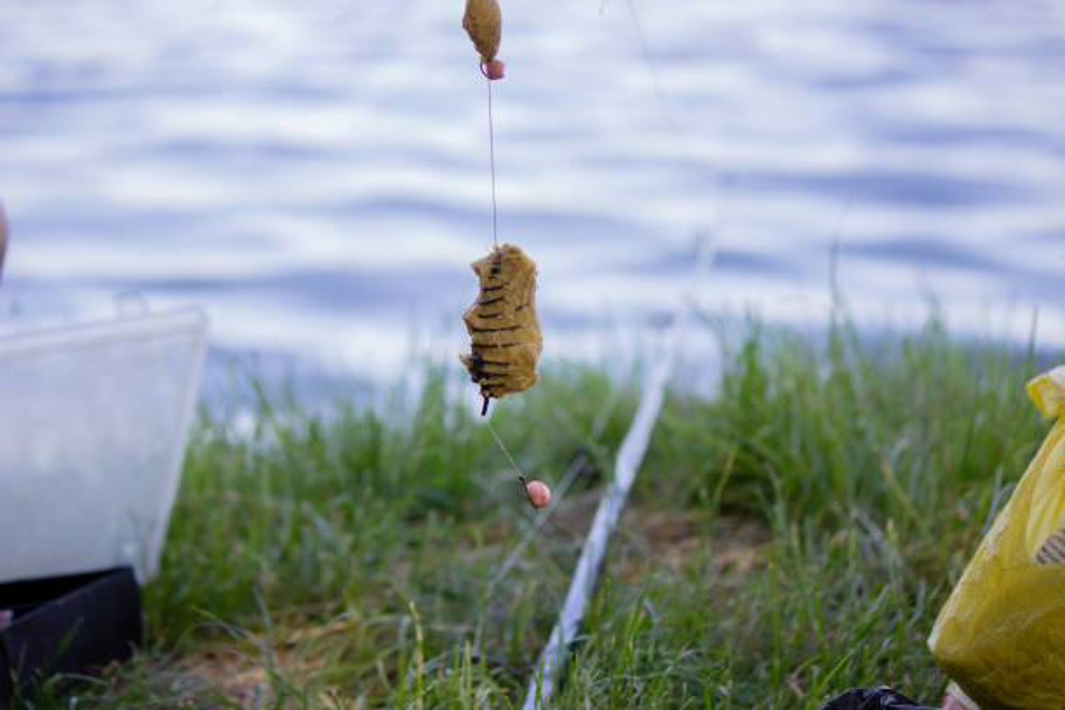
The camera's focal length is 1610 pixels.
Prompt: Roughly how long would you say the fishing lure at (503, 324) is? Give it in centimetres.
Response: The longest visible dimension of the fishing lure at (503, 324) is 5.5cm.

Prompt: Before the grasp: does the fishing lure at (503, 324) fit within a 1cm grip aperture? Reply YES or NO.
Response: NO.

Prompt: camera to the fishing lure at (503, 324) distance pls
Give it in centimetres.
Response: The depth of the fishing lure at (503, 324) is 52.1cm.

